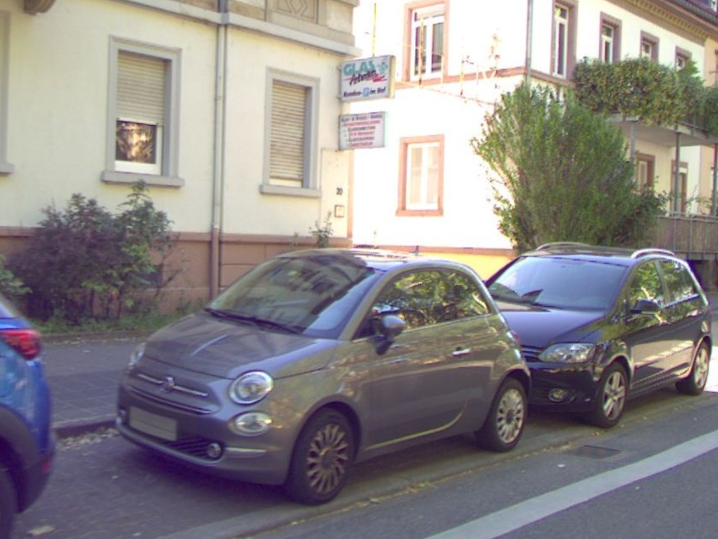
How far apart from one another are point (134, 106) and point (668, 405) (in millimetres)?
7699

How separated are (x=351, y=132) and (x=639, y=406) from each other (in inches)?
294

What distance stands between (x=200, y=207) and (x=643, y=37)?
17.1 metres

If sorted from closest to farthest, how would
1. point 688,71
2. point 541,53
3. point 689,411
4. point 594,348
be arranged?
1. point 594,348
2. point 689,411
3. point 541,53
4. point 688,71

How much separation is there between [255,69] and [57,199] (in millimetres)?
4158

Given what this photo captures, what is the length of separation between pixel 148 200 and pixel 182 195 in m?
0.64

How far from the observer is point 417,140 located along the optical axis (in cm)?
2245

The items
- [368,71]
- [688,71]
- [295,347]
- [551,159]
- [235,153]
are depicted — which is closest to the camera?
[295,347]

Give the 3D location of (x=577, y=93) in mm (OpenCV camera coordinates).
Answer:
(4621, -3712, 19736)

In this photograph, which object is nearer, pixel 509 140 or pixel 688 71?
pixel 509 140

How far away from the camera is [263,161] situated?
13701 mm

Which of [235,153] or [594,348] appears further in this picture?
[235,153]

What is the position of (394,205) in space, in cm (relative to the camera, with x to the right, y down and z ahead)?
(85, -161, 2273)

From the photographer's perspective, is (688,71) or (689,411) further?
(688,71)

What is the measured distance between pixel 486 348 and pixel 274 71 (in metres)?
8.39

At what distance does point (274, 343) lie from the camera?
17.2 feet

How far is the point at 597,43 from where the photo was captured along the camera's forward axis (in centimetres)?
2333

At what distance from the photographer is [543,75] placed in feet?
69.0

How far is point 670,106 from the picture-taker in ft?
74.1

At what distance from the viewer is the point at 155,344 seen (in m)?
5.47

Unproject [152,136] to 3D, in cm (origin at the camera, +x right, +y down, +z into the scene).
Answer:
(-316, -197, 1261)

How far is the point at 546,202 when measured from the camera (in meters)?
20.1

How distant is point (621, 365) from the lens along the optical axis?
8436 mm
